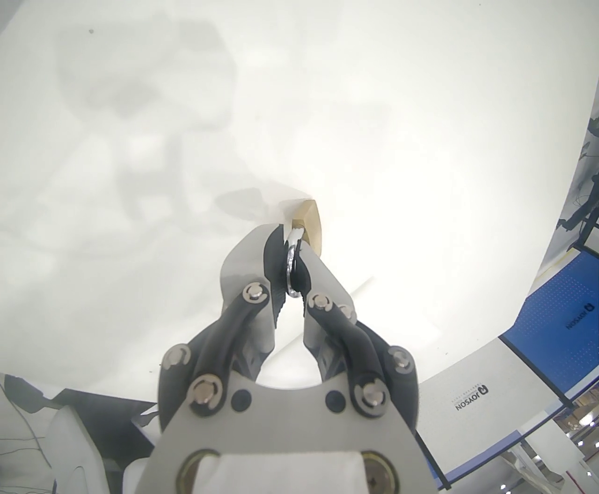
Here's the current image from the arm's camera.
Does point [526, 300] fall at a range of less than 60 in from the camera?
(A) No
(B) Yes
(A)

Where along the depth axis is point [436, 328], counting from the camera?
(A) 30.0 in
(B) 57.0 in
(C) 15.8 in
(C)

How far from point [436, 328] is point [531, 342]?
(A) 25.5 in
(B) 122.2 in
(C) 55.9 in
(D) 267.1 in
(B)

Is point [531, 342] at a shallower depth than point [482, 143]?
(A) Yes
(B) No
(B)

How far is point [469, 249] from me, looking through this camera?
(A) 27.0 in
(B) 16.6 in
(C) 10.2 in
(C)

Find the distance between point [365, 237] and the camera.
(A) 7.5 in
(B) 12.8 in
(A)

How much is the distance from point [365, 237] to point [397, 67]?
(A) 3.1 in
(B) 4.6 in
(B)

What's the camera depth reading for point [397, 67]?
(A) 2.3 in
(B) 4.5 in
(B)

